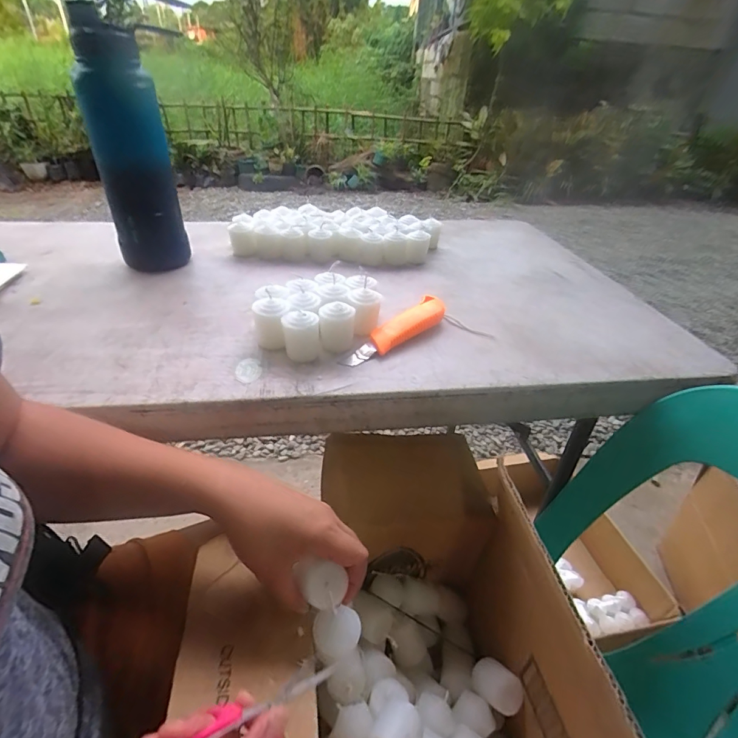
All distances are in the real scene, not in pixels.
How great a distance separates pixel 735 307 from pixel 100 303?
9.467 feet

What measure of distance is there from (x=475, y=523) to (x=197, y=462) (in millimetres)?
288

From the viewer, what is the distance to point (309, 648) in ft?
1.08

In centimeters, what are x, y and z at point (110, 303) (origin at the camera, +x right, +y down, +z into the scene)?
(-31.9, -8.2, 51.4)

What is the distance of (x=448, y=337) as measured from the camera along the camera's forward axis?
1.611ft

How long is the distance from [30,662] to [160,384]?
21.6cm

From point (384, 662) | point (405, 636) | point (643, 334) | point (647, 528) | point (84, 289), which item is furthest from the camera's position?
point (647, 528)

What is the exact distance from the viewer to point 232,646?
321 mm

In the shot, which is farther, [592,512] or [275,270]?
[275,270]

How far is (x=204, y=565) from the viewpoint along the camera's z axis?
36.4 centimetres

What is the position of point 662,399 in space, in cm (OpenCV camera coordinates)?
(31.2, 3.2, 44.3)

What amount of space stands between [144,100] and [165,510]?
0.49 m

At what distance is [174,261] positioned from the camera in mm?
595

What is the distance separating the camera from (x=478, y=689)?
422 mm

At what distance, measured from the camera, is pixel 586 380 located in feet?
1.43

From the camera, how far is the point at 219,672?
0.30 metres

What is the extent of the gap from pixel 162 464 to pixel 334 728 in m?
0.26

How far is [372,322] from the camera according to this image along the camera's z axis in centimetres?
46.9

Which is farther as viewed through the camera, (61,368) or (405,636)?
(405,636)

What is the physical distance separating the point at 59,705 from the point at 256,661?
0.12m

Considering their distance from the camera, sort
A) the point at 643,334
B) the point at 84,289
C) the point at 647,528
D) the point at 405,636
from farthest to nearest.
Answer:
the point at 647,528, the point at 84,289, the point at 643,334, the point at 405,636

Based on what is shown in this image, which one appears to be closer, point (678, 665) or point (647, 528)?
point (678, 665)

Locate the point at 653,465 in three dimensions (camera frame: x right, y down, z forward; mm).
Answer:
(313, 106, 457)
